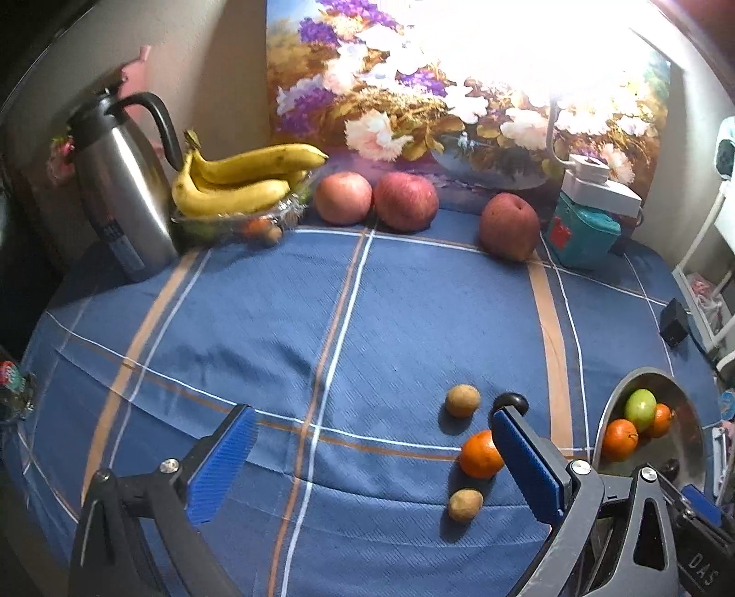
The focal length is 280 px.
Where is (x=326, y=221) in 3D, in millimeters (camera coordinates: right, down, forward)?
(-58, -131, 341)

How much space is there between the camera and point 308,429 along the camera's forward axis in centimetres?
19.8

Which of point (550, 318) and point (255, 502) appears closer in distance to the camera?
point (255, 502)

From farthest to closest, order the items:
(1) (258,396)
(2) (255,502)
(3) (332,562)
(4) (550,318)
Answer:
(4) (550,318)
(1) (258,396)
(2) (255,502)
(3) (332,562)

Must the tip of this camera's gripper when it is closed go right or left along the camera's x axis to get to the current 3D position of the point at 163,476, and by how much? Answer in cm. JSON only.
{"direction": "left", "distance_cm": 6.0}

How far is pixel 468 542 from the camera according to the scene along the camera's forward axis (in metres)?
0.148

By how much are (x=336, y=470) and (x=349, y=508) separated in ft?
0.097

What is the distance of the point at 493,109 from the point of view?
252mm

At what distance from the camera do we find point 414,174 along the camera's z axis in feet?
1.110

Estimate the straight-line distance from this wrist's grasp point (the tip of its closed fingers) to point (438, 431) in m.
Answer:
0.097

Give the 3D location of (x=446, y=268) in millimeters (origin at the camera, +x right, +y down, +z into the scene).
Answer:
(81, -59, 294)

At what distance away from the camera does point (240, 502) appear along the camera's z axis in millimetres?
162

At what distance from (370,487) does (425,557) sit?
68 millimetres

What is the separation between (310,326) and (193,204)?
0.222 metres

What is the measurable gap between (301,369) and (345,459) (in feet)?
0.270

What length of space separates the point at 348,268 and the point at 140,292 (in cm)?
28.7

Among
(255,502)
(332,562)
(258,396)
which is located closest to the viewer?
(332,562)

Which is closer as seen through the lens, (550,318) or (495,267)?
(550,318)

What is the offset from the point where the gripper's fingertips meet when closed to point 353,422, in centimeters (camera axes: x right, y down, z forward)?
(-1.3, 4.0, 7.3)

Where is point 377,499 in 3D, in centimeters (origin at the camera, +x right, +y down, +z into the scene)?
(0.4, 12.4, 17.0)

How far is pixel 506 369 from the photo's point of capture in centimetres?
22.4

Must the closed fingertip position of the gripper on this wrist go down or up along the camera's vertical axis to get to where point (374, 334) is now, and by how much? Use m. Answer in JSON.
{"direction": "up", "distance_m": 0.025}

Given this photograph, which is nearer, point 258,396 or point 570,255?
point 258,396

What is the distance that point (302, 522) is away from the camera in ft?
0.519

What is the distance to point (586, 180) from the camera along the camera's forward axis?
0.744 feet

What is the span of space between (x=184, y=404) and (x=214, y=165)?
28.8 cm

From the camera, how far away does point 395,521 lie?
160 mm
